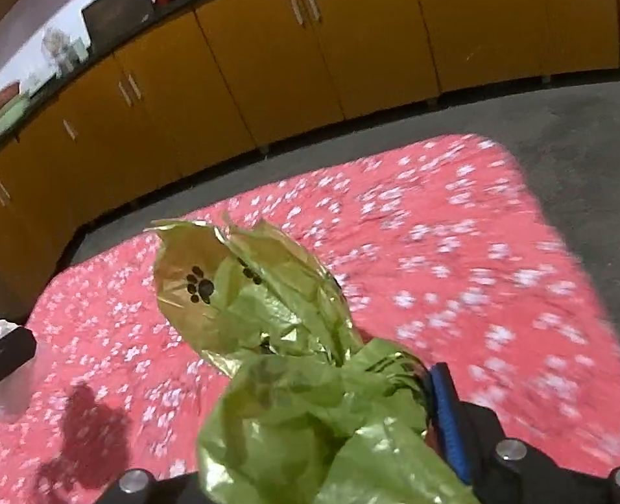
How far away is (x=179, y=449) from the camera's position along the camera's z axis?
0.198 metres

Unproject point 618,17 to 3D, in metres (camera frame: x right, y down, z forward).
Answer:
(1.107, -0.950, 0.984)

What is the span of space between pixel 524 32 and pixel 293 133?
97.2 centimetres

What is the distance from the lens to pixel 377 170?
0.312m

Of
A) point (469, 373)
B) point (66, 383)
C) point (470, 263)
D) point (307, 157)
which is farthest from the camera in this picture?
point (307, 157)

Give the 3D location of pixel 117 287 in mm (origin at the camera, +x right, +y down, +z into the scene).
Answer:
(-189, 30, 357)

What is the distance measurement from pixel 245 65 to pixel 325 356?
1.455 metres

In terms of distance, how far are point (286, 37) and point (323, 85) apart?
23.7 centimetres

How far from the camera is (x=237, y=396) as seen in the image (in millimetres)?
73

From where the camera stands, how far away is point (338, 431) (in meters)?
0.075

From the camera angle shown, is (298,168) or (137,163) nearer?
(298,168)

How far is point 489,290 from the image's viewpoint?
19.1cm

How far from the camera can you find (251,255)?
143 mm

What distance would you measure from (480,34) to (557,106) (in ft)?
1.264

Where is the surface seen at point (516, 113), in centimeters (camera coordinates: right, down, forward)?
(71.3, -51.3, 122.7)

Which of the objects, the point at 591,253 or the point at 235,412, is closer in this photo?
the point at 235,412

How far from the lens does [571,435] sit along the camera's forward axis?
12.3cm

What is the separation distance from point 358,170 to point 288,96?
1.233 metres

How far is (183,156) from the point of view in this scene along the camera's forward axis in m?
1.632

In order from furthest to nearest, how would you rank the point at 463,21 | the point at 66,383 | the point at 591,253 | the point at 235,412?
1. the point at 463,21
2. the point at 591,253
3. the point at 66,383
4. the point at 235,412

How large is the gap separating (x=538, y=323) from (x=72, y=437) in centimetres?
31.9

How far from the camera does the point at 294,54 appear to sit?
4.332ft

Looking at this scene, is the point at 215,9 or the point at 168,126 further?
the point at 168,126
